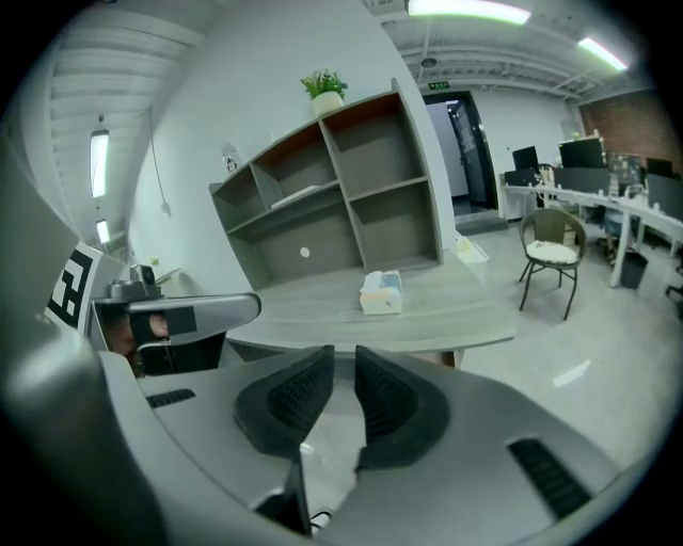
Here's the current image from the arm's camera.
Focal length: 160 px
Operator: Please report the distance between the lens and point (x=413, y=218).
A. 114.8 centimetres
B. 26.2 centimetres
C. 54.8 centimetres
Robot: C.
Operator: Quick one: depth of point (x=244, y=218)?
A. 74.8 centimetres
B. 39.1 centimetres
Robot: A.
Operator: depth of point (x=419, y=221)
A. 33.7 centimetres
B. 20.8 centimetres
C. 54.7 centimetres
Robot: C.
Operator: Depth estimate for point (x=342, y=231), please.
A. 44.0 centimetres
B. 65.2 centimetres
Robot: B.
